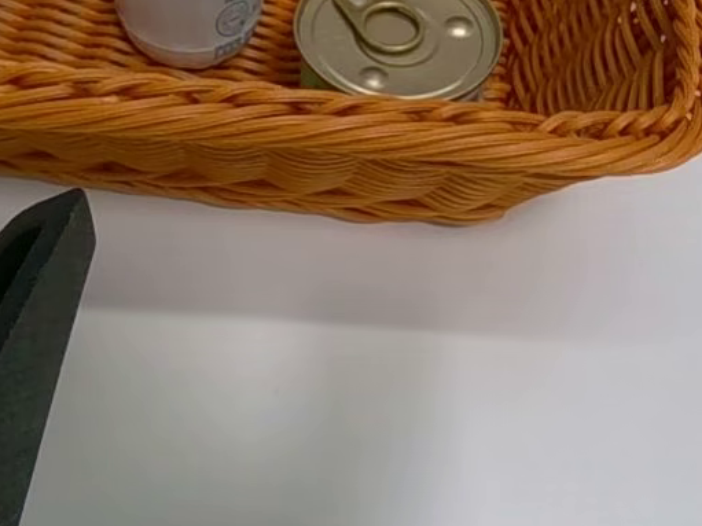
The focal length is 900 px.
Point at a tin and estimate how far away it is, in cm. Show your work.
Pixel: (396, 18)
Edge pixels: (295, 17), (502, 36)
Size in pixels = √((502 − 295)² + (36 − 17)²) = 208 px
Actual size ≈ 6.8 cm
Depth = focal length × actual size ÷ size in pixels = 900 × 6.8 ÷ 208 = 29.4 cm
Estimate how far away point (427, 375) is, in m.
0.290
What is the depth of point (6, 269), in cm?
10.3
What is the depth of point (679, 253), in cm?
32.9
